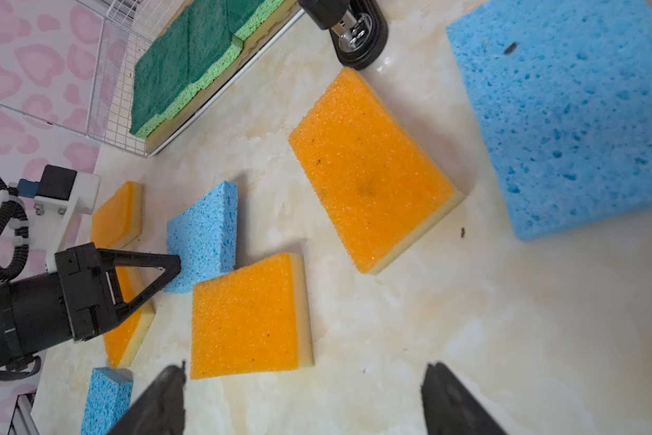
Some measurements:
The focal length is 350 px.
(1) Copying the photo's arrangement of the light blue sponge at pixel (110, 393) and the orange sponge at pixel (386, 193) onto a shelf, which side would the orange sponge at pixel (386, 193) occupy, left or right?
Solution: right
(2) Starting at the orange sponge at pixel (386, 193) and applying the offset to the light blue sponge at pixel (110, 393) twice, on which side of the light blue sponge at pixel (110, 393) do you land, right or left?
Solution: left
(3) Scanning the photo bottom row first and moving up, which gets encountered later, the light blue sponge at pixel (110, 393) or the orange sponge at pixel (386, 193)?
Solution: the orange sponge
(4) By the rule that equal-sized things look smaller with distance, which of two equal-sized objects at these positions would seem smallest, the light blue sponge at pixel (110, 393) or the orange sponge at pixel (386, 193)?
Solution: the light blue sponge
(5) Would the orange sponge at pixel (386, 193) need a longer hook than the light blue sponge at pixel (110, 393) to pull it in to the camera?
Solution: no
